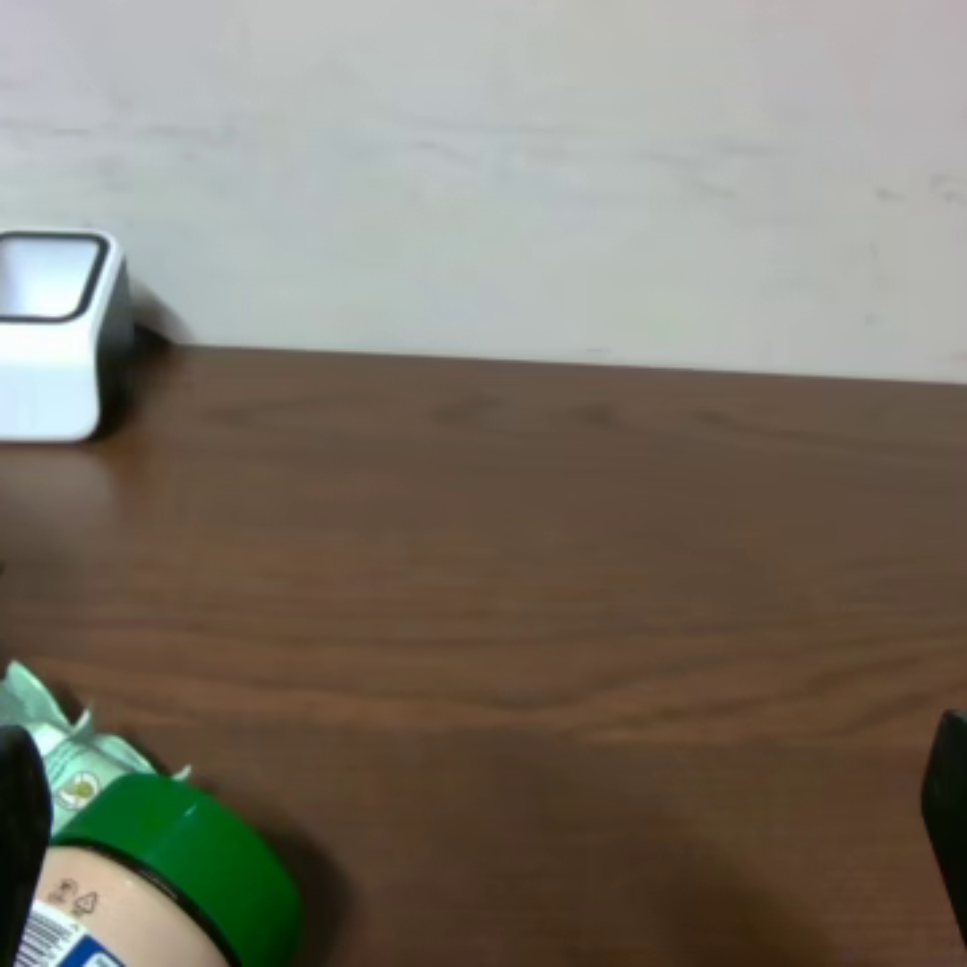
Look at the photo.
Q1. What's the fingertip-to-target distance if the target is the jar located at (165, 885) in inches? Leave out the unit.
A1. 5.3

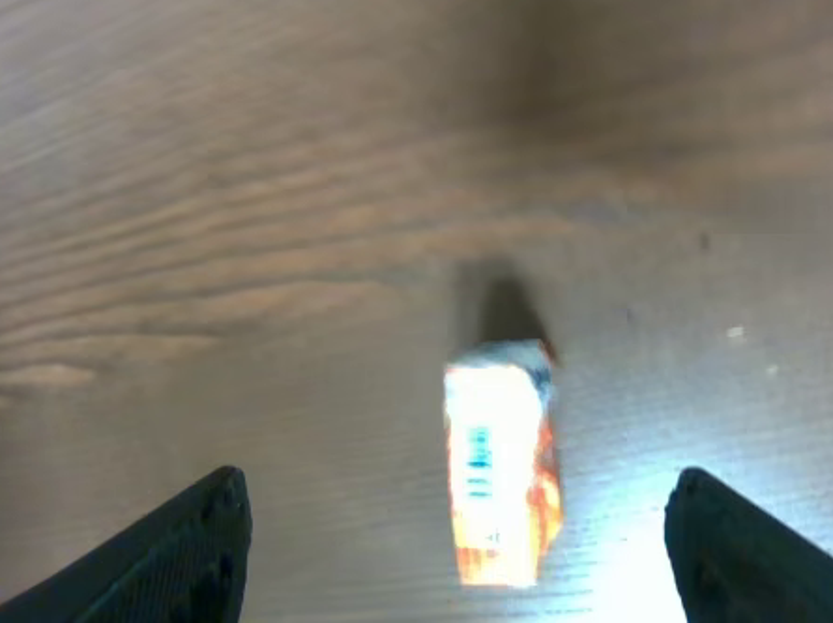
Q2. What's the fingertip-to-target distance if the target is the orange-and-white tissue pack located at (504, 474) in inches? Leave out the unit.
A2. 4.0

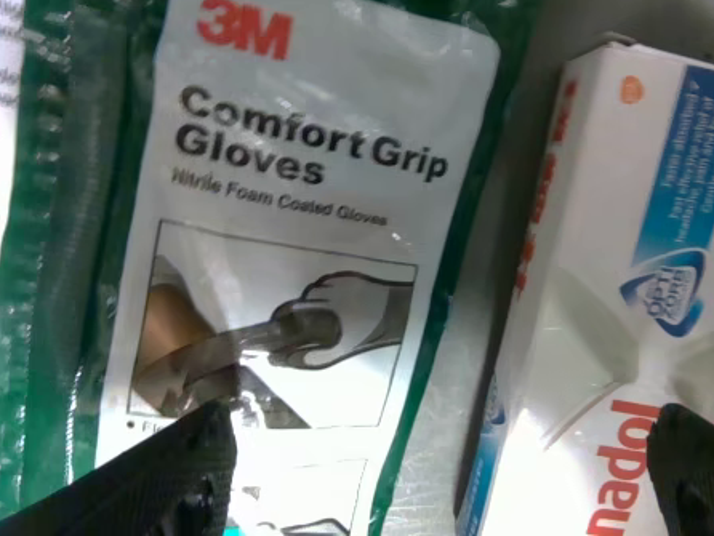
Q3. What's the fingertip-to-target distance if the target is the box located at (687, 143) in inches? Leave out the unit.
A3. 2.8

